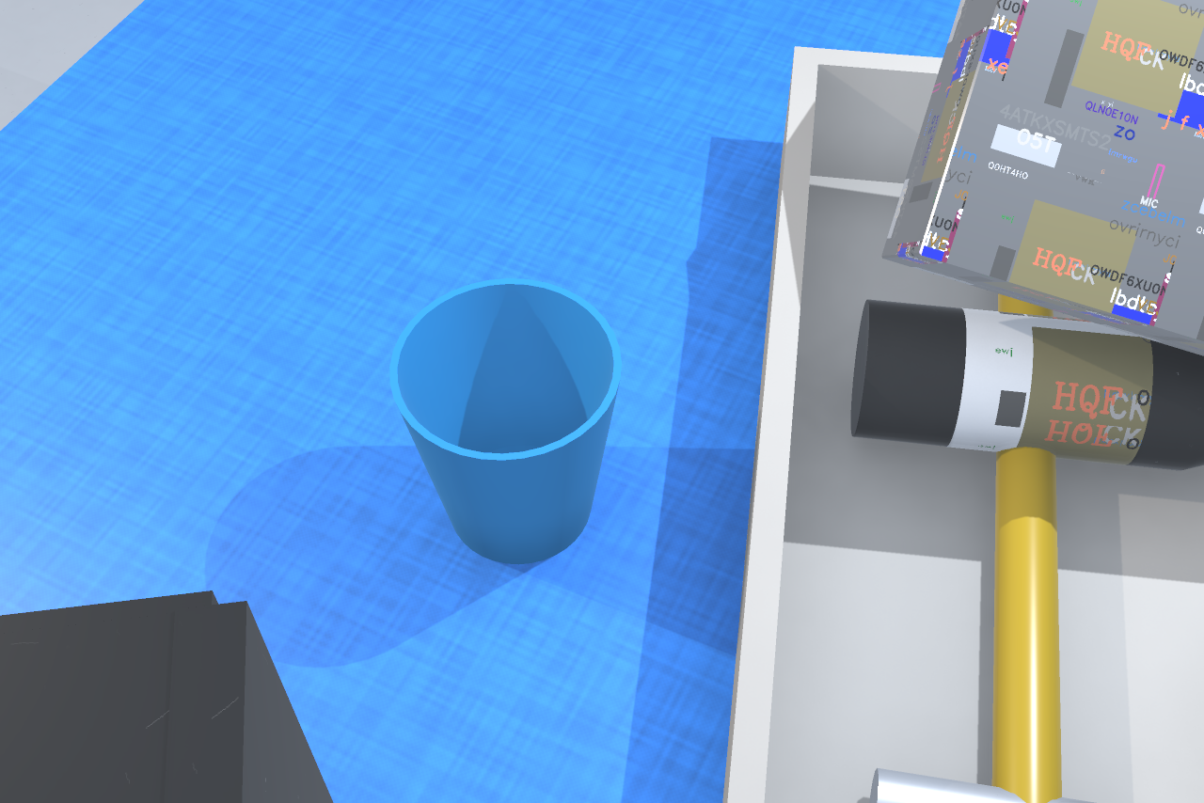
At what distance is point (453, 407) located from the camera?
0.599 m

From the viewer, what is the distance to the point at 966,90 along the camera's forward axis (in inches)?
20.32

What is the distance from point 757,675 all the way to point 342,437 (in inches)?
9.54

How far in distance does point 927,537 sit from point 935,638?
0.048 m

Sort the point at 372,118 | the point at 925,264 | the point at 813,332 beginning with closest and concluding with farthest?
the point at 925,264 < the point at 813,332 < the point at 372,118

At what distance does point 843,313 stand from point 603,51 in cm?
22.8

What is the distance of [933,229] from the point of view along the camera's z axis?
0.514m

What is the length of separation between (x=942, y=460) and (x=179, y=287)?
37.2 cm

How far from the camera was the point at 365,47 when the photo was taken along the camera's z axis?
2.643 feet

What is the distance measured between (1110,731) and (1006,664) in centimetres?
5.0

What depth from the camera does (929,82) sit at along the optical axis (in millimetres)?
677

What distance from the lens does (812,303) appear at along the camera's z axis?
26.89 inches

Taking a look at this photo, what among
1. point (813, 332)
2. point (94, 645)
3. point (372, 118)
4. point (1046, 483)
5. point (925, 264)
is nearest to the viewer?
point (94, 645)

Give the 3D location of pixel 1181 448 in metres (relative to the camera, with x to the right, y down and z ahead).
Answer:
(0.238, 0.020, 0.587)

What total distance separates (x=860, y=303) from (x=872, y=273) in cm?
2.1

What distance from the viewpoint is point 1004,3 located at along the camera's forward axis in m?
0.509

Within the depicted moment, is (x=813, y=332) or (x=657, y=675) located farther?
(x=813, y=332)

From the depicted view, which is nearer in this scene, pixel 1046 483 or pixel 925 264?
pixel 925 264

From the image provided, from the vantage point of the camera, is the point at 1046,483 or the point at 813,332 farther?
the point at 813,332

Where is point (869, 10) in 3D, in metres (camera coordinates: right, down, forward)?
(0.153, -0.224, 0.820)

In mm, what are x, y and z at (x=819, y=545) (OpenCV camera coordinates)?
(92, 61, 602)

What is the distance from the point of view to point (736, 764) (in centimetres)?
46.8

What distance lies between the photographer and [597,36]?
80.9cm
